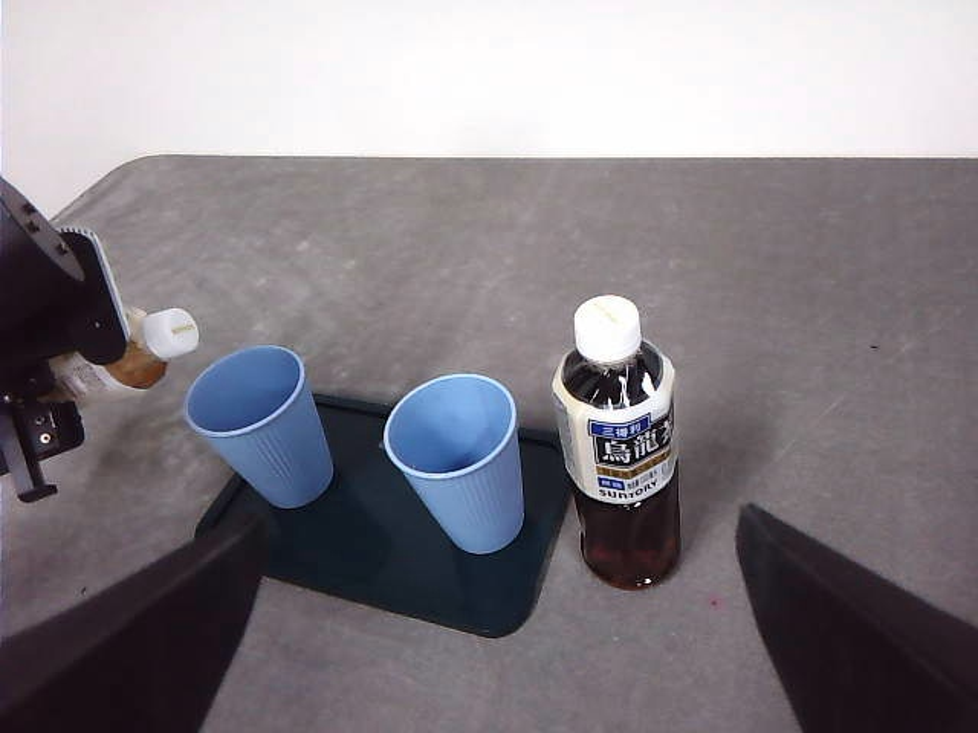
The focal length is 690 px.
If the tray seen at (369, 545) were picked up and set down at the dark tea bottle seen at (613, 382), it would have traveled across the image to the right.
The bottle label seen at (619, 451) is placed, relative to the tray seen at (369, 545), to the right in this shot.
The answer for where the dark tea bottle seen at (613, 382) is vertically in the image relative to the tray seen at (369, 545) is up.
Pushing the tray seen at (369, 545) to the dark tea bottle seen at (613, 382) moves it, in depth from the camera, closer
